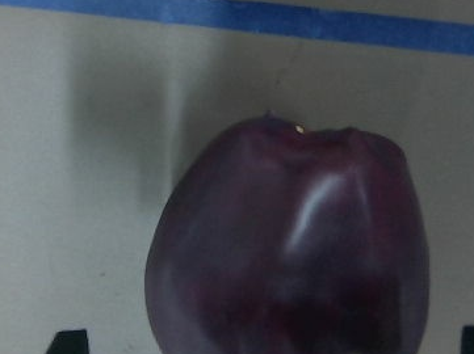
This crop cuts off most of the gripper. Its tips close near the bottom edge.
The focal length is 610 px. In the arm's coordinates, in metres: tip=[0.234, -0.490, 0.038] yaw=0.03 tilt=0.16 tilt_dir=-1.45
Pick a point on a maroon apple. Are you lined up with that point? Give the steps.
Maroon apple: at (286, 272)
Where the gripper would land: (271, 341)
Error right in the picture ≈ 0.005 m
Error up in the picture ≈ 0.021 m
Picture right, in the arm's axes = (cos(yaw), sin(yaw)) = (cos(0.03), sin(0.03)) = (1.000, 0.030)
Picture up, in the arm's axes = (-sin(yaw), cos(yaw)) = (-0.030, 1.000)
Move = error right × picture right + error up × picture up = 0.005 × (1.000, 0.030) + 0.021 × (-0.030, 1.000) = (0.004, 0.021) m
New position = tip + move = (0.234, -0.490) + (0.004, 0.021) = (0.238, -0.469) m
Length of the move = √(0.004² + 0.021²) = 0.021 m
Lined up (within 0.02 m)? 0.021 ≥ 0.02, so no
